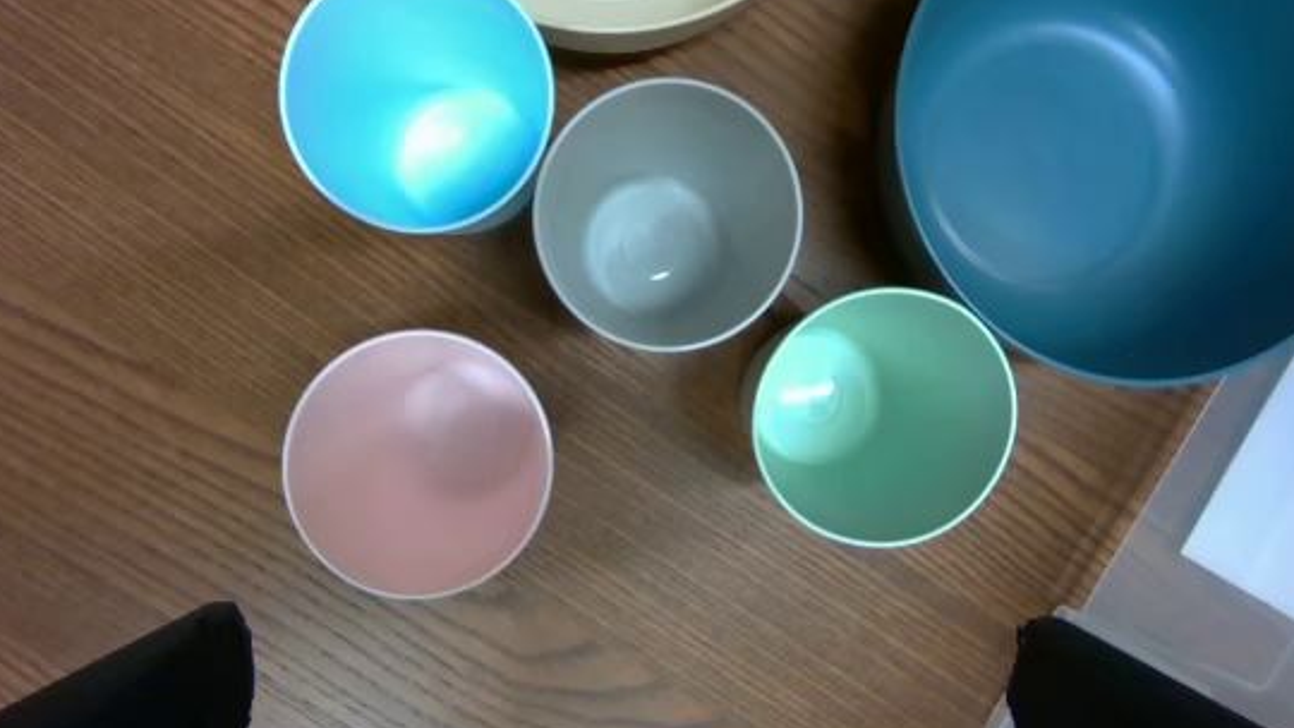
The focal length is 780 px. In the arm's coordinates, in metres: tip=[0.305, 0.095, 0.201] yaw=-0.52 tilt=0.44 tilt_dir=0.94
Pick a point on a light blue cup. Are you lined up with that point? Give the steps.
Light blue cup: at (413, 80)
Where the gripper would land: (608, 443)
Offset right in the picture: about -0.072 m
Offset up in the picture: about 0.133 m
Picture right, in the arm's axes = (cos(yaw), sin(yaw)) = (cos(-0.52), sin(-0.52)) = (0.868, -0.497)
Picture up, in the arm's axes = (-sin(yaw), cos(yaw)) = (0.497, 0.868)
Move = offset right * picture right + offset up * picture up = -0.072 * (0.868, -0.497) + 0.133 * (0.497, 0.868) = (0.004, 0.151) m
Target = tip + move = (0.305, 0.095) + (0.004, 0.151) = (0.309, 0.246) m
Length of the move = sqrt(0.004^2 + 0.151^2) = 0.151 m
Lined up (within 0.02 m)? 0.151 >= 0.02, so no
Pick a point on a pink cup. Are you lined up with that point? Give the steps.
Pink cup: at (420, 458)
Where the gripper would land: (608, 443)
Offset right in the picture: about -0.072 m
Offset up in the picture: about -0.005 m
Picture right, in the arm's axes = (cos(yaw), sin(yaw)) = (cos(-0.52), sin(-0.52)) = (0.868, -0.497)
Picture up, in the arm's axes = (-sin(yaw), cos(yaw)) = (0.497, 0.868)
Move = offset right * picture right + offset up * picture up = -0.072 * (0.868, -0.497) + (-0.005) * (0.497, 0.868) = (-0.065, 0.031) m
Target = tip + move = (0.305, 0.095) + (-0.065, 0.031) = (0.240, 0.126) m
Length of the move = sqrt((-0.065)^2 + 0.031^2) = 0.072 m
Lined up (within 0.02 m)? 0.072 >= 0.02, so no
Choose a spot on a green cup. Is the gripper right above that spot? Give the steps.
Green cup: at (878, 393)
Where the gripper would land: (608, 443)
Offset right in the picture: about 0.105 m
Offset up in the picture: about 0.021 m
Picture right, in the arm's axes = (cos(yaw), sin(yaw)) = (cos(-0.52), sin(-0.52)) = (0.868, -0.497)
Picture up, in the arm's axes = (-sin(yaw), cos(yaw)) = (0.497, 0.868)
Move = offset right * picture right + offset up * picture up = 0.105 * (0.868, -0.497) + 0.021 * (0.497, 0.868) = (0.102, -0.034) m
Target = tip + move = (0.305, 0.095) + (0.102, -0.034) = (0.407, 0.061) m
Length of the move = sqrt(0.102^2 + (-0.034)^2) = 0.108 m
Lined up (within 0.02 m)? 0.108 >= 0.02, so no
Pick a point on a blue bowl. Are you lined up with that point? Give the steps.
Blue bowl: at (1149, 87)
Where the gripper would land: (608, 443)
Offset right in the picture: about 0.213 m
Offset up in the picture: about 0.144 m
Picture right, in the arm's axes = (cos(yaw), sin(yaw)) = (cos(-0.52), sin(-0.52)) = (0.868, -0.497)
Picture up, in the arm's axes = (-sin(yaw), cos(yaw)) = (0.497, 0.868)
Move = offset right * picture right + offset up * picture up = 0.213 * (0.868, -0.497) + 0.144 * (0.497, 0.868) = (0.256, 0.019) m
Target = tip + move = (0.305, 0.095) + (0.256, 0.019) = (0.561, 0.114) m
Length of the move = sqrt(0.256^2 + 0.019^2) = 0.257 m
Lined up (within 0.02 m)? 0.257 >= 0.02, so no
